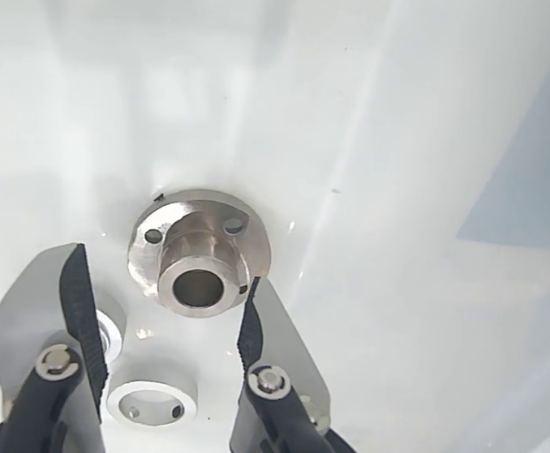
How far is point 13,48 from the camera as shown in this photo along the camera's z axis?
0.11 meters

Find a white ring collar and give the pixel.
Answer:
[151, 403]

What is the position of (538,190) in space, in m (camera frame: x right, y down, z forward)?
(0.094, -0.012, 0.169)

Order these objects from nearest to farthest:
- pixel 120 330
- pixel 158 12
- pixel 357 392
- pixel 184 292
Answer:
1. pixel 158 12
2. pixel 184 292
3. pixel 120 330
4. pixel 357 392

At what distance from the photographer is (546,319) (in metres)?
0.22

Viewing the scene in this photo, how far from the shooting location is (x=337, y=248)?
0.555ft

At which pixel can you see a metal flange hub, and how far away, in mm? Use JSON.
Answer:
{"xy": [195, 255], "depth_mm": 128}

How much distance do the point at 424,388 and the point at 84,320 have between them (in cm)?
20.4

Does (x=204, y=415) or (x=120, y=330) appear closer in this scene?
(x=120, y=330)

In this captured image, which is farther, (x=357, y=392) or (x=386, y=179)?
(x=357, y=392)

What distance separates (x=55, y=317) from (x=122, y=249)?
67 millimetres

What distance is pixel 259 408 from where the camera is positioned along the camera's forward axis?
8.2 centimetres

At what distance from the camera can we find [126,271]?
0.517ft

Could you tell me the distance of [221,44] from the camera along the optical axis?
0.401ft

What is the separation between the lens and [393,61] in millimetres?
135

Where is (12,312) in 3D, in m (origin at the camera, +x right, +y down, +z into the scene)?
(-0.065, 0.021, 0.084)

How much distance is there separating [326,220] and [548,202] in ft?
0.27

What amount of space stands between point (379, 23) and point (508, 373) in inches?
8.06

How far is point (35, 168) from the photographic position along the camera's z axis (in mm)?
127
